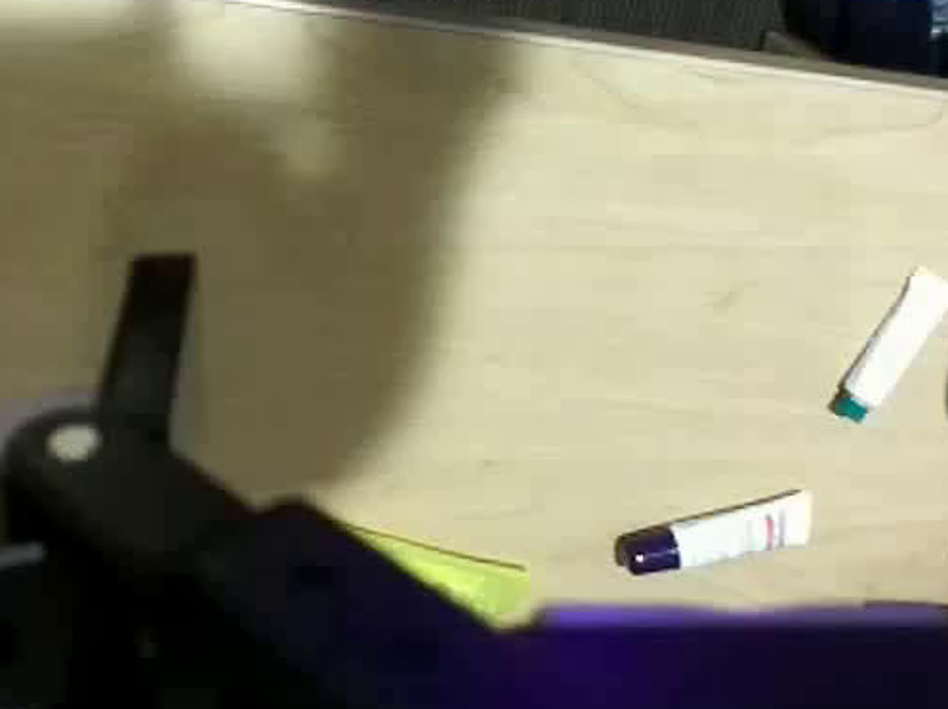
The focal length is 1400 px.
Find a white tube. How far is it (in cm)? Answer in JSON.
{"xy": [931, 296], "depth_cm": 58.3}
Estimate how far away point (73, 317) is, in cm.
53.6
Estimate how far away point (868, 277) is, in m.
0.58
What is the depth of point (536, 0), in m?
1.35
